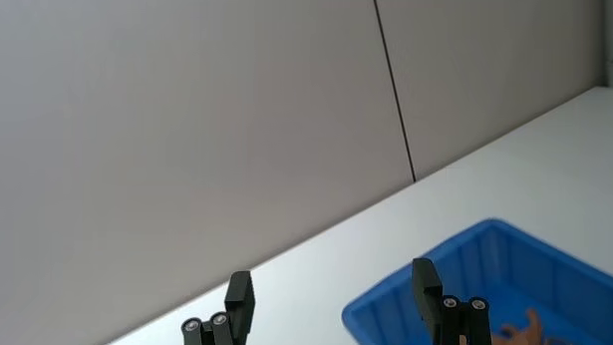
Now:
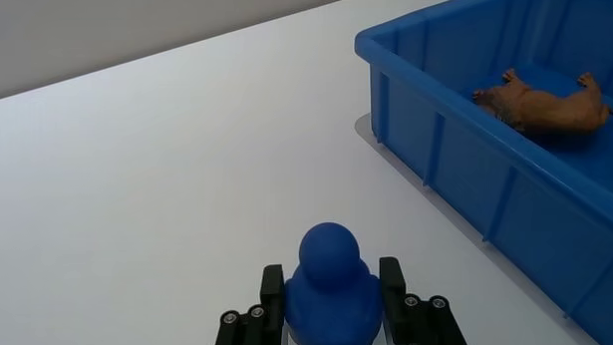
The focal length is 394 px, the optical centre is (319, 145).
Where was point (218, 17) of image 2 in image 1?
[258, 249]
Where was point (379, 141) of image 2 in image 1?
out of view
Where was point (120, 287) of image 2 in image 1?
out of view
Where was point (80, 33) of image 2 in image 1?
[159, 283]
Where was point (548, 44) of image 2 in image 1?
[507, 269]
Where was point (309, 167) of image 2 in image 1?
out of view
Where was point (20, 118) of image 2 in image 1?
out of view
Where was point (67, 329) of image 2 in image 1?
out of view
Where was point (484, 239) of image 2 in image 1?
out of view
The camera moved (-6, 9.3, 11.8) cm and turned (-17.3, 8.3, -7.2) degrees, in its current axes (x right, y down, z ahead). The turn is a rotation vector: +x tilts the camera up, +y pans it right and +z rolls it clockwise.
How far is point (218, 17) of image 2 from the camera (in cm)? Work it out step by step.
Same point in image 1: (258, 249)
Lens distortion: small
Without the rotation = (258, 249) rotated by (17.3, -8.3, 7.2) degrees = (195, 117)
Shift in y = 117 − 17 = 100 px
Pixels from centre = 117 − 145 = -28 px
Depth = (focal length × move down − pixels from centre × move ahead) ÷ shift = (394 × 9.3 − (-28) × 11.8) ÷ 100 = (3664.2 − (-330.4)) ÷ 100 = 3994.6 ÷ 100 = 39.9 cm
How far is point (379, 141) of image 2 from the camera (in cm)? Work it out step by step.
Same point in image 1: out of view, so can't triangulate
Estimated depth ≈ 25.2 cm
